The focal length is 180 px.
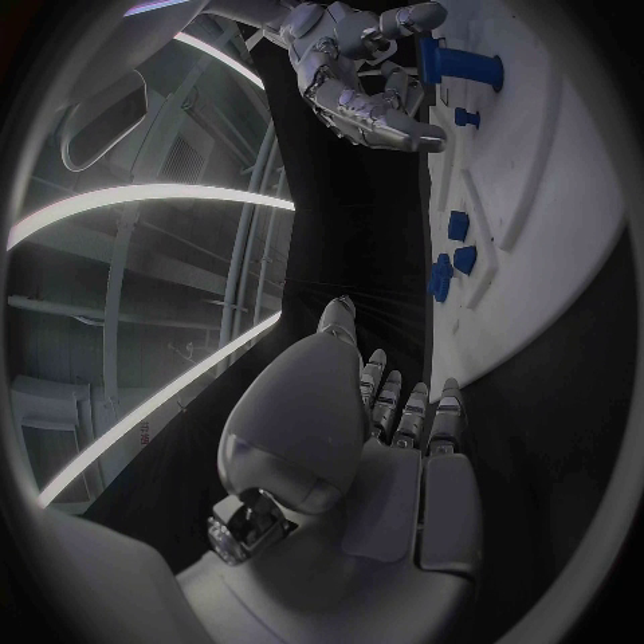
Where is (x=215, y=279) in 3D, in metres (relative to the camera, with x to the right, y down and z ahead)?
(-1.631, -0.529, 2.398)

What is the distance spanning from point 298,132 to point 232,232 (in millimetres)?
1739

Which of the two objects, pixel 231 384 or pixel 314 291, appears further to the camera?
pixel 314 291

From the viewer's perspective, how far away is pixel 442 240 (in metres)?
0.257

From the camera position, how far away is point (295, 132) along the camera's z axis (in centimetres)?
116.1

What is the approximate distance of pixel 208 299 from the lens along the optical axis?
237.1 centimetres

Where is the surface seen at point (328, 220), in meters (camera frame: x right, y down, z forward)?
(0.039, -0.814, 1.673)

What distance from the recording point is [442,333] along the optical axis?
0.231m

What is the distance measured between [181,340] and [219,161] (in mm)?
2118

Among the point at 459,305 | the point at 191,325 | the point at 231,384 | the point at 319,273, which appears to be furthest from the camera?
the point at 191,325

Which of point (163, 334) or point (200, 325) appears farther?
point (200, 325)

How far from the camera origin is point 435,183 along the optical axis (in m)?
0.237

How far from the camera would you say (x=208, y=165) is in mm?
1818

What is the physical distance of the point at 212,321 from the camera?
97.34 inches

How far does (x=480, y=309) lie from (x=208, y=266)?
2.862m

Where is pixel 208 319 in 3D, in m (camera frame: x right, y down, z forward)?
(-1.755, -0.045, 2.423)

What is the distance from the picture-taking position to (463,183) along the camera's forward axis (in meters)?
0.129

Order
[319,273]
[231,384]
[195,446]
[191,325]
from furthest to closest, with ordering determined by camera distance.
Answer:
1. [191,325]
2. [319,273]
3. [231,384]
4. [195,446]

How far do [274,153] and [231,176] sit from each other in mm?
713

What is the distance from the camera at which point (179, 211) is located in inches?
65.12

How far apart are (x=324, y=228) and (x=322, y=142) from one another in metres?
0.668

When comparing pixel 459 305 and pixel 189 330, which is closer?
pixel 459 305

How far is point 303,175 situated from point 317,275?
80.0 cm
